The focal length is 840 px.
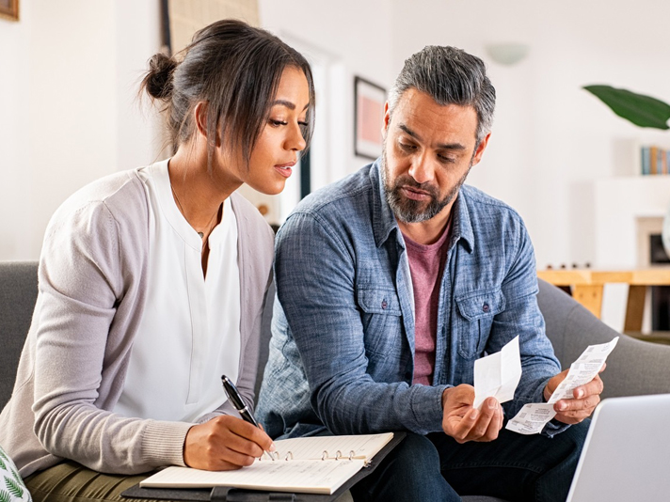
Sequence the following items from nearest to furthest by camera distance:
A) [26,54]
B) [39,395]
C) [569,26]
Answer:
[39,395], [26,54], [569,26]

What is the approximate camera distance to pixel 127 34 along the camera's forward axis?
3.22 m

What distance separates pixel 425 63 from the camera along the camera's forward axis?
158cm

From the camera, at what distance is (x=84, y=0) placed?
3.16 m

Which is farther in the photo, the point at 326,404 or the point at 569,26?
the point at 569,26

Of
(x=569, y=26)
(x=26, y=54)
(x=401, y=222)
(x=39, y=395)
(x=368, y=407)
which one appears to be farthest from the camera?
(x=569, y=26)

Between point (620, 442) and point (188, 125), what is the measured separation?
0.81m

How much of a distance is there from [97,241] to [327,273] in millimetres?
438

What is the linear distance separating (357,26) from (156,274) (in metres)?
4.53

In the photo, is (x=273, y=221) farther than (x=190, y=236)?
Yes

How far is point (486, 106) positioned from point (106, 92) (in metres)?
1.92

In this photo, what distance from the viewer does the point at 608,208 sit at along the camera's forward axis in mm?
5845

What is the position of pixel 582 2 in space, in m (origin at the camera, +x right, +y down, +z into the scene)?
(1.77, -1.78, 5.98)

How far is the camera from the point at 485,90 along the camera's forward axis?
162 cm

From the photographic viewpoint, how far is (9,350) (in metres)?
1.55

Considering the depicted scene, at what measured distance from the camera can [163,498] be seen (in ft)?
3.20

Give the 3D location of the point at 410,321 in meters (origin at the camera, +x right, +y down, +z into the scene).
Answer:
(0.14, 0.13, 1.54)

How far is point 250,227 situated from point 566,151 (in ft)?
16.0

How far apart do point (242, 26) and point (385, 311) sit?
0.56 metres

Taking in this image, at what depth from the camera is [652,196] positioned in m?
5.77

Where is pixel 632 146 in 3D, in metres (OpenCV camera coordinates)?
(2.09, -0.74, 5.89)

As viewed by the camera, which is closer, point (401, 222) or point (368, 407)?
point (368, 407)

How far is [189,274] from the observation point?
4.39 ft
